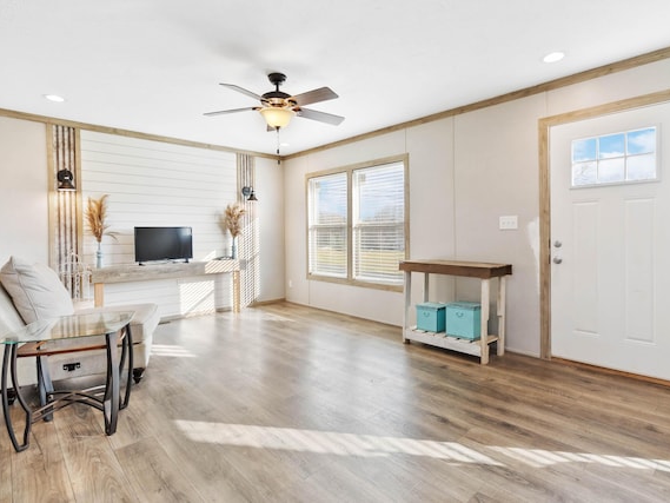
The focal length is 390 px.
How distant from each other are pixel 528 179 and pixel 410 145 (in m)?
1.52

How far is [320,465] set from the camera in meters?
1.98

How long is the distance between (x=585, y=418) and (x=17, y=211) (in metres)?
5.65

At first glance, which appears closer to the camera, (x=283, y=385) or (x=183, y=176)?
(x=283, y=385)

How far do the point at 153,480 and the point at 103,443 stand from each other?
0.55m

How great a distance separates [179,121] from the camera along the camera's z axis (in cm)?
463

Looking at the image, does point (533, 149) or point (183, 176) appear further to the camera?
point (183, 176)

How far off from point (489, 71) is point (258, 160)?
4.04 m

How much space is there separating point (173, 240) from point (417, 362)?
3.55m

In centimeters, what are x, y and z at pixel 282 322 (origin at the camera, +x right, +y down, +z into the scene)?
(-71, 95, 521)

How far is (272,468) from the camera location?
1961 mm

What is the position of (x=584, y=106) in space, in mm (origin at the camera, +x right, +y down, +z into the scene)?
(2129, -1235, 3291)

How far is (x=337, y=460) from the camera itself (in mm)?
2027

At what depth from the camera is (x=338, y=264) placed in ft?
19.2

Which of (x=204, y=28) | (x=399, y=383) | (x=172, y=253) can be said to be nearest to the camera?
(x=204, y=28)

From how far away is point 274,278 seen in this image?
6.66 m

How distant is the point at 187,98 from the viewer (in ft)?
12.6

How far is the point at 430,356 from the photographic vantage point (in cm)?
374

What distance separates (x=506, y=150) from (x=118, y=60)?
11.5 feet

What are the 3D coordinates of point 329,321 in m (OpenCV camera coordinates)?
(-0.08, 0.95, 5.29)

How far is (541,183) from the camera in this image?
3569 millimetres

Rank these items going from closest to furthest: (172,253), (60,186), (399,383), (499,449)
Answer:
1. (499,449)
2. (399,383)
3. (60,186)
4. (172,253)

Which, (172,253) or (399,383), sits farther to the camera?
(172,253)
